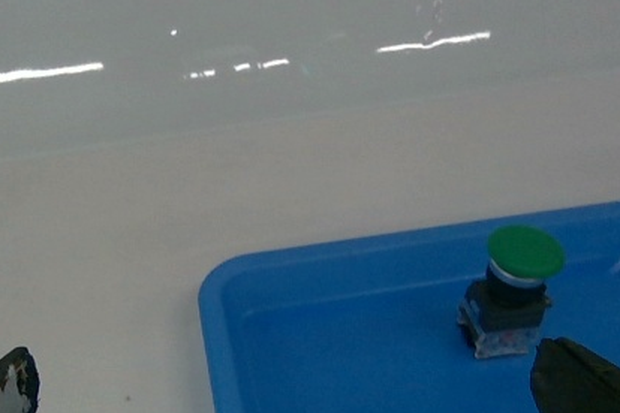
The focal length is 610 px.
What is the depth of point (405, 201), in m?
0.46
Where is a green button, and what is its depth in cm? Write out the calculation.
Pixel: (526, 252)
Endpoints: (488, 252), (563, 252)
Size in the image = 563 - 488 = 75 px
Physical size ≈ 3.8 cm
Distance from the camera = focal length * physical size / size in the image = 610 * 3.8 / 75 = 30.9 cm
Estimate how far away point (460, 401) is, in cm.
32.4
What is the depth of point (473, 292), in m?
0.33
